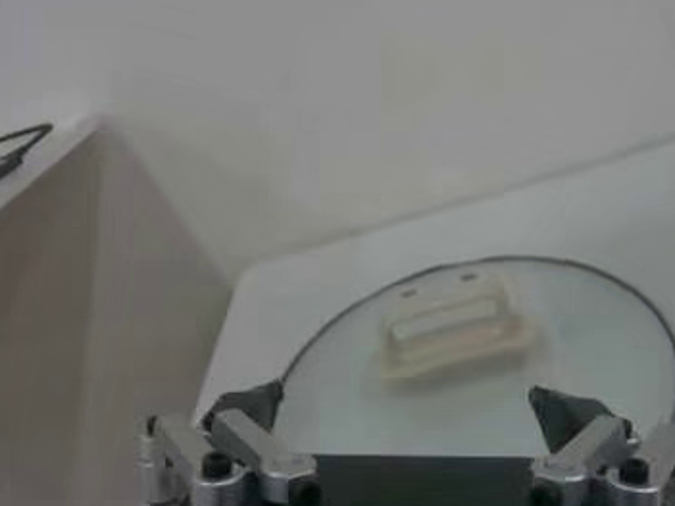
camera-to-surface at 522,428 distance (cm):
37.4
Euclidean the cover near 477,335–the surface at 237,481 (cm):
28.3
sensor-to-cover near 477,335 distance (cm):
40.6
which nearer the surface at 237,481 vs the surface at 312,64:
surface at 237,481
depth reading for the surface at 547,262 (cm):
50.4
